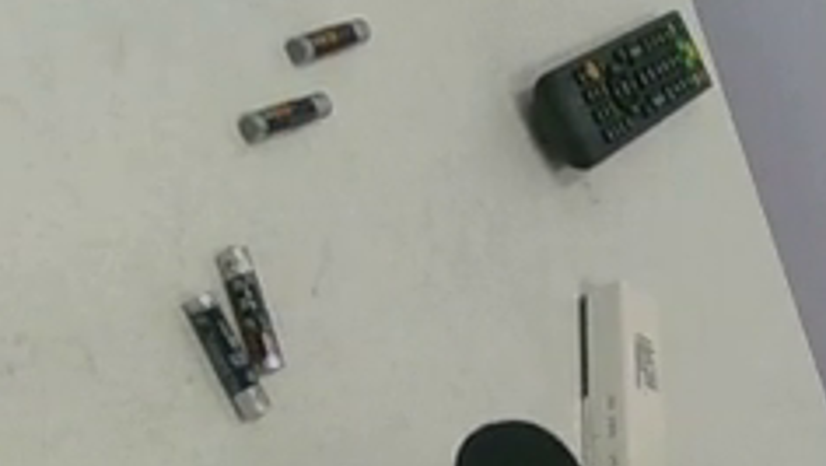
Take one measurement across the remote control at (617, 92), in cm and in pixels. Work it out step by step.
Actual size ≈ 4.4 cm
Opposite edges: (594, 50), (639, 133)
Size in the image = √((639 − 594)² + (133 − 50)²) = 94 px
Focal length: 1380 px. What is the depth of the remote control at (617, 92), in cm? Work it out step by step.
Depth = focal length × actual size / size in the image = 1380 × 4.4 / 94 = 64.6 cm
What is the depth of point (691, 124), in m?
0.75
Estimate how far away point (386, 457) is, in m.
0.49
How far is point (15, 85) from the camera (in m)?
0.41
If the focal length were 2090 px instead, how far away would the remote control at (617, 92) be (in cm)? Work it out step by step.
Depth = focal length × actual size / size in the image = 2090 × 4.4 / 94 = 97.8 cm
